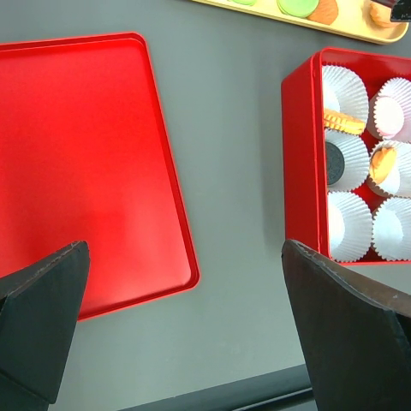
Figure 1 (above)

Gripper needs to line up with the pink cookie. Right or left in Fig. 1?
right
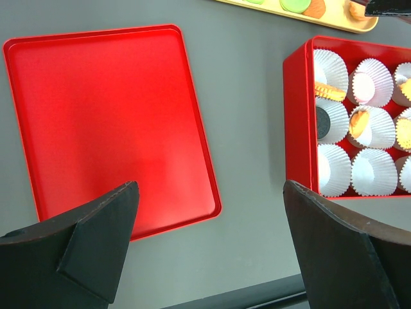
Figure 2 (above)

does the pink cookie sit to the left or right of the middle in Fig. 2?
right
